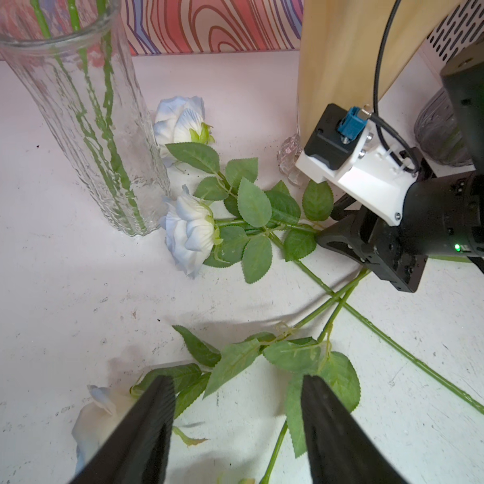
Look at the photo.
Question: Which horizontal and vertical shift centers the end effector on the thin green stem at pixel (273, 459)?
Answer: right 30 mm and down 161 mm

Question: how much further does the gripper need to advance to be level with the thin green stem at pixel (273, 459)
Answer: approx. 58 mm

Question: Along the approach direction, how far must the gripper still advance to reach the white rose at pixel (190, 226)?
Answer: approx. 156 mm

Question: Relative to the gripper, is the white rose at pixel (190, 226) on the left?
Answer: yes

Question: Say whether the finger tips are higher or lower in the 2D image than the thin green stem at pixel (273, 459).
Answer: higher

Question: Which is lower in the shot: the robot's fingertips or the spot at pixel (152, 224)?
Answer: the robot's fingertips

